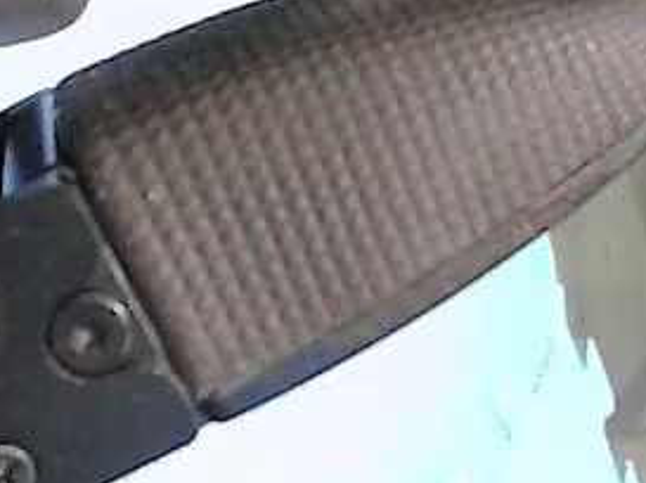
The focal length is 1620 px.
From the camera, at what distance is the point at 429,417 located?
0.472 m

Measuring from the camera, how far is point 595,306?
85.49 inches

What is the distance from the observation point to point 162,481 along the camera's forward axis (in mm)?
361

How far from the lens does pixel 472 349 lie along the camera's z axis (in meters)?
0.503

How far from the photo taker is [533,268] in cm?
55.2

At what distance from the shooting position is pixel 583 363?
57.9 centimetres
